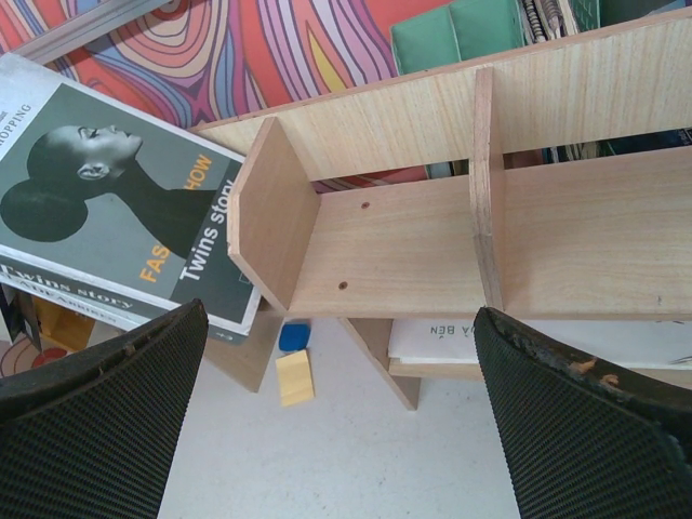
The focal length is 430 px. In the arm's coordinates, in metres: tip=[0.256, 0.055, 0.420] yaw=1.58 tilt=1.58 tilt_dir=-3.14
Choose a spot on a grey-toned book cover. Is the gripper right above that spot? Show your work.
Grey-toned book cover: pixel (114, 195)
Spot straight below the gripper: (442, 451)
Error right in the picture ≈ -0.218 m
Error up in the picture ≈ 0.187 m
Picture right, in the arm's axes = (cos(yaw), sin(yaw)) = (cos(1.58), sin(1.58)) = (-0.009, 1.000)
Picture up, in the arm's axes = (-sin(yaw), cos(yaw)) = (-1.000, -0.009)
Move = error right × picture right + error up × picture up = -0.218 × (-0.009, 1.000) + 0.187 × (-1.000, -0.009) = (-0.185, -0.220) m
New position = tip + move = (0.256, 0.055) + (-0.185, -0.220) = (0.071, -0.165) m
Distance to move = √((-0.185)² + (-0.220)²) = 0.287 m
Lined up (within 0.02 m)? 0.287 ≥ 0.02, so no
